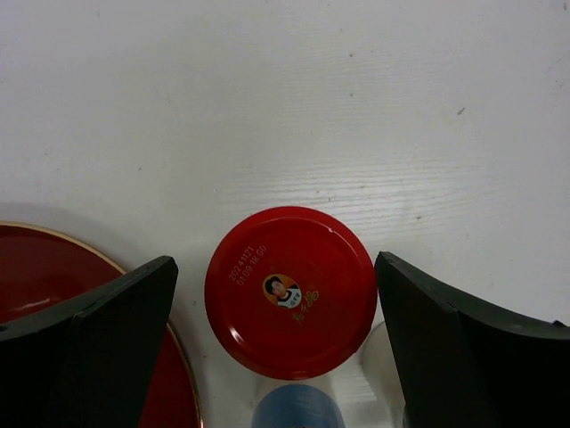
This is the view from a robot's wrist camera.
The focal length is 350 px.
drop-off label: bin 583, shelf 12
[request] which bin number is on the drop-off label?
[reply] The drop-off label says bin 583.
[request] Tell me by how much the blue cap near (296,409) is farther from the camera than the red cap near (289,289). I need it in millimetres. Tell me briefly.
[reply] It's 65 millimeters deeper.
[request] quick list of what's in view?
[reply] Red lid with small face logo, blue cap, dark red round object, whitish object partly hidden, black gripper fingers, white table
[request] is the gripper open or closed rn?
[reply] Open, at least partly
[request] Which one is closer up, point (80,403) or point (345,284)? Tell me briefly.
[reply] That's point (80,403).
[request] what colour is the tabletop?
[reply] White or light grey
